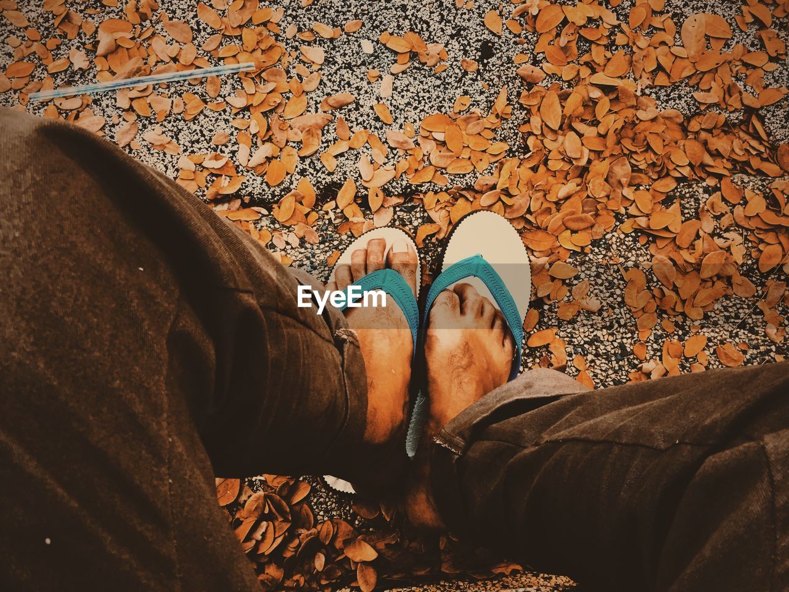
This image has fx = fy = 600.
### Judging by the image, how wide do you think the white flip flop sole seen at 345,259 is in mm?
87

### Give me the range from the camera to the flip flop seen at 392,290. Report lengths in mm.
560

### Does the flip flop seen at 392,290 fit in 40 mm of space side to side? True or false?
False.

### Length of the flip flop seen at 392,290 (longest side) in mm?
251

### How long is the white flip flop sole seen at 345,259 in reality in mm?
261

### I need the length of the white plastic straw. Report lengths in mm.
225

